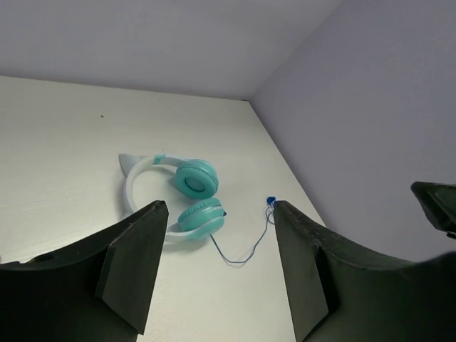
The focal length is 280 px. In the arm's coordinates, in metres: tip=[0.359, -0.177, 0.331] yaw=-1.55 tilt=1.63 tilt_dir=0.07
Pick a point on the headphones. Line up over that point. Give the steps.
Headphones: at (187, 194)
Where the gripper would land: (72, 334)
Error right in the picture ≈ 0.121 m
Error up in the picture ≈ 0.273 m
Picture right, in the arm's axes = (cos(yaw), sin(yaw)) = (cos(-1.55), sin(-1.55)) = (0.021, -1.000)
Picture up, in the arm's axes = (-sin(yaw), cos(yaw)) = (1.000, 0.021)
Move = error right × picture right + error up × picture up = 0.121 × (0.021, -1.000) + 0.273 × (1.000, 0.021) = (0.276, -0.115) m
New position = tip + move = (0.359, -0.177) + (0.276, -0.115) = (0.635, -0.292) m
Distance to move = √(0.276² + (-0.115)²) = 0.299 m
Lined up before the move (within 0.02 m)? 0.299 ≥ 0.02, so no
